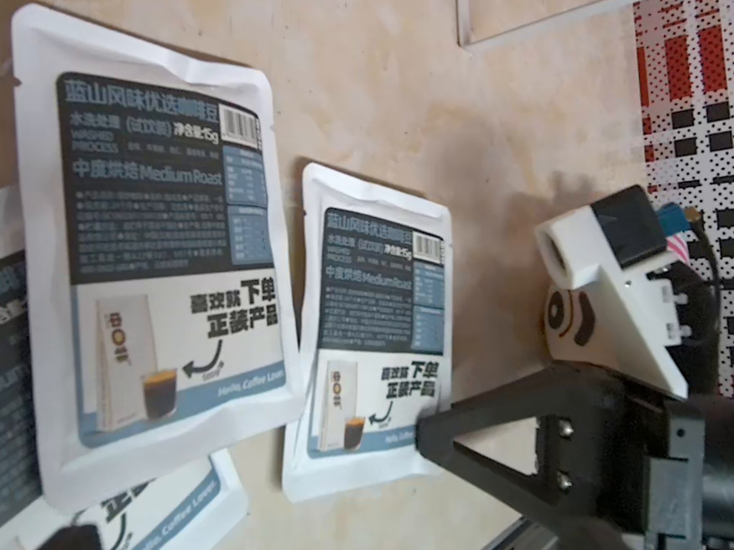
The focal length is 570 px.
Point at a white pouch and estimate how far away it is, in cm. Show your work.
Pixel: (148, 167)
Edges: (142, 41), (173, 469)
Apparent span = √((173 − 142)² + (469 − 41)²) = 429 px
Real span ≈ 12.2 cm
Distance = focal length × real span ÷ apparent span = 570 × 12.2 ÷ 429 = 16.2 cm
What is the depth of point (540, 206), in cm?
40.9
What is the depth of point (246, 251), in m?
0.193
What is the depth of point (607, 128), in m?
0.530
